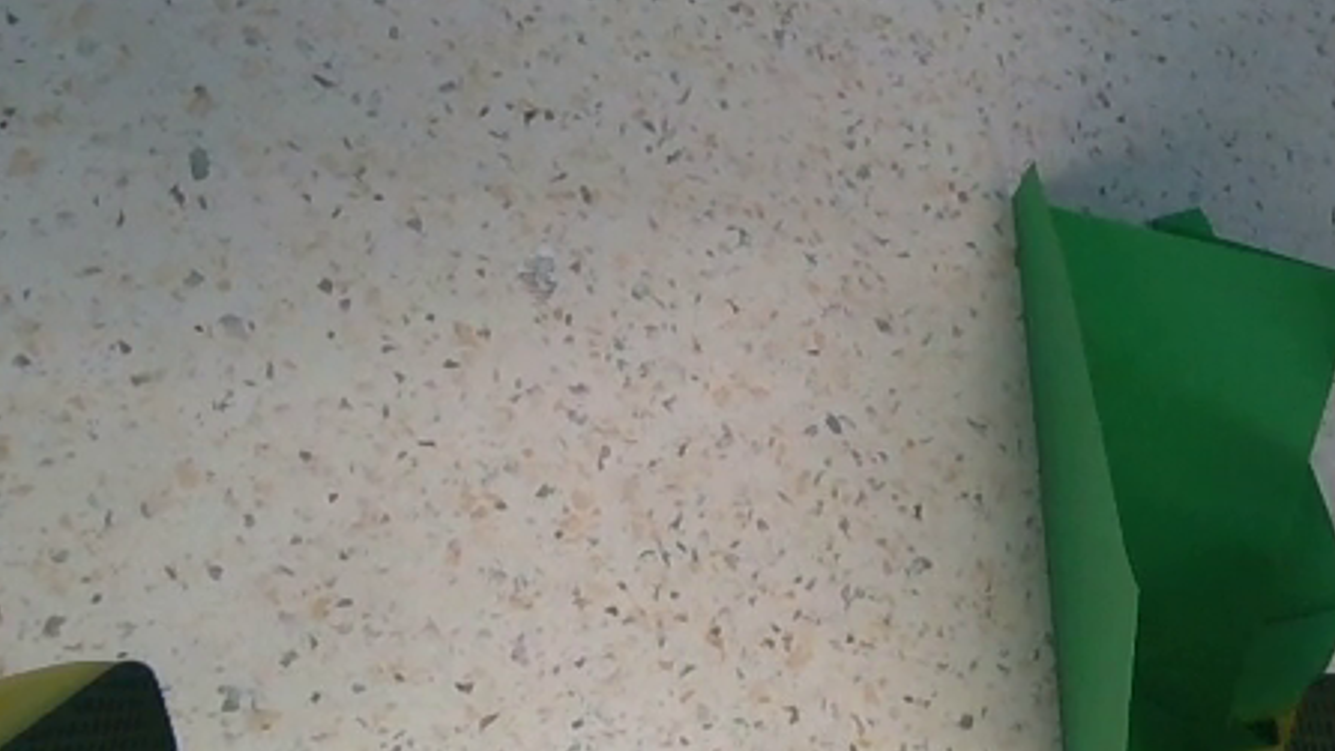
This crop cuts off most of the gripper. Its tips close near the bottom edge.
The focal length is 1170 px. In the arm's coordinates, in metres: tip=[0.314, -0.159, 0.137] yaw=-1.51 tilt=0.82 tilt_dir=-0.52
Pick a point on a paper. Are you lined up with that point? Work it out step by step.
Paper: at (1183, 348)
Going straight down, the gripper lands at: (357, 611)
Offset right in the picture ~ 0.182 m
Offset up in the picture ~ 0.057 m
Picture right, in the arm's axes = (cos(yaw), sin(yaw)) = (cos(-1.51), sin(-1.51)) = (0.061, -0.998)
Picture up, in the arm's axes = (-sin(yaw), cos(yaw)) = (0.998, 0.061)
Move = offset right * picture right + offset up * picture up = 0.182 * (0.061, -0.998) + 0.057 * (0.998, 0.061) = (0.068, -0.178) m
Goal = tip + move = (0.314, -0.159) + (0.068, -0.178) = (0.382, -0.337) m
Distance to move = sqrt(0.068**2 + (-0.178)**2) = 0.191 m
Lined up (within 0.02 m)? 0.191 >= 0.02, so no
